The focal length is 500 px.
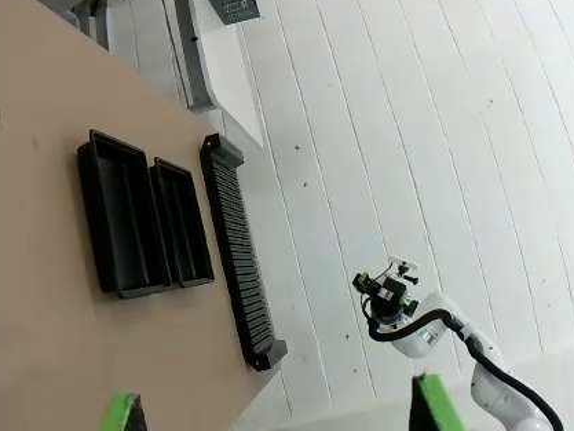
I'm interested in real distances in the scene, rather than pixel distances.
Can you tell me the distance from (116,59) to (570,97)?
2.017 meters

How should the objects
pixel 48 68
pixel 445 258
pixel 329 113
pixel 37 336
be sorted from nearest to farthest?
pixel 37 336 → pixel 48 68 → pixel 445 258 → pixel 329 113

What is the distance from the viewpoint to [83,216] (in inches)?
19.97

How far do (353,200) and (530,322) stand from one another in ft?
3.059

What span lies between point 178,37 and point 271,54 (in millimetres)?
487

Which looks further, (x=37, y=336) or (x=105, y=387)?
(x=105, y=387)

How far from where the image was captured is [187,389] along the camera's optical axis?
64.8 cm

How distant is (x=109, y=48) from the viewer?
7.950 ft

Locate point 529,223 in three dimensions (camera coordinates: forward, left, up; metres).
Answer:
(1.943, -1.027, -0.027)

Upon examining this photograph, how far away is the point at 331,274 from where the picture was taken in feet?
6.879

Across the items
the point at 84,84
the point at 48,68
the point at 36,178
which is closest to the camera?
the point at 36,178

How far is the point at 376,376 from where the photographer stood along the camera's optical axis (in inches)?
79.13

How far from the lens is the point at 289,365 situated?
208.9cm

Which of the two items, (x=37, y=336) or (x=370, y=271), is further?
(x=370, y=271)

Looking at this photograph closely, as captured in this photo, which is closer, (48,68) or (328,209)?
(48,68)

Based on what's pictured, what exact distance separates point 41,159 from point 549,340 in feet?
6.730

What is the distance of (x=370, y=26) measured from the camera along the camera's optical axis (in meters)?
2.190

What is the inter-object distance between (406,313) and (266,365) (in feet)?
1.120

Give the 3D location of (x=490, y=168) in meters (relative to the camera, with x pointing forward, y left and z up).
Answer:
(2.004, -0.869, 0.206)

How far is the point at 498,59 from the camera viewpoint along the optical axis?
6.724 feet

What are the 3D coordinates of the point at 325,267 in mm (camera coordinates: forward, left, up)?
(2105, -164, -222)

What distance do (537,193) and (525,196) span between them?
0.060m

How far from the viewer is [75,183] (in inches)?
19.94
